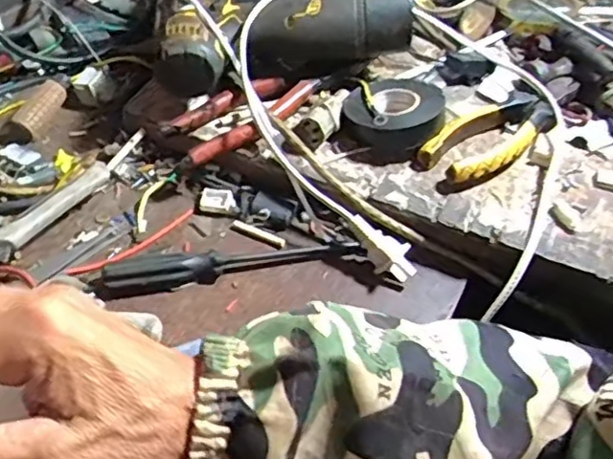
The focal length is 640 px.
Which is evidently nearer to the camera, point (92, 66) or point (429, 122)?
point (429, 122)

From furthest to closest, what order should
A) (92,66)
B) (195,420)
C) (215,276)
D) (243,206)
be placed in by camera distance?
(92,66)
(243,206)
(215,276)
(195,420)

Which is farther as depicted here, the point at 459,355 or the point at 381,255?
the point at 381,255

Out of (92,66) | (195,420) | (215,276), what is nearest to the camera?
(195,420)

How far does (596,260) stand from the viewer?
1.392 feet

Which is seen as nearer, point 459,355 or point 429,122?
point 459,355

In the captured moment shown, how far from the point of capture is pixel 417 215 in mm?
446

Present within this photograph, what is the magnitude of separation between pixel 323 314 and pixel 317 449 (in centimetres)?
6.2

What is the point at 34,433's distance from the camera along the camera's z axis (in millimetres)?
238

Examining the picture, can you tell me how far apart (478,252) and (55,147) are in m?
0.335

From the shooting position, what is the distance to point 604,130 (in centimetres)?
51.6

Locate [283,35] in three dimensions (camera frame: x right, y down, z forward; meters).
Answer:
(-0.017, -0.146, 0.483)

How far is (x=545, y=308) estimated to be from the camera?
0.445m

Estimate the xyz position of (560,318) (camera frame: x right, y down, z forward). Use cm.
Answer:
(17.3, 6.1, 44.4)

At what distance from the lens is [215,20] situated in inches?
19.19

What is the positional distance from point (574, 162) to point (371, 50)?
17.6cm

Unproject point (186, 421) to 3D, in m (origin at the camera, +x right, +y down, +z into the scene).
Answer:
(-0.050, 0.080, 0.267)

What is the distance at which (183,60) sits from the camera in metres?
0.454

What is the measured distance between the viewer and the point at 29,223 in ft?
1.373

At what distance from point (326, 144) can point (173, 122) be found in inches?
4.53

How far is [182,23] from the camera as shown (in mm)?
469

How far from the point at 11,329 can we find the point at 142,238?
211 mm

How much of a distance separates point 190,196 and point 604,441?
311mm
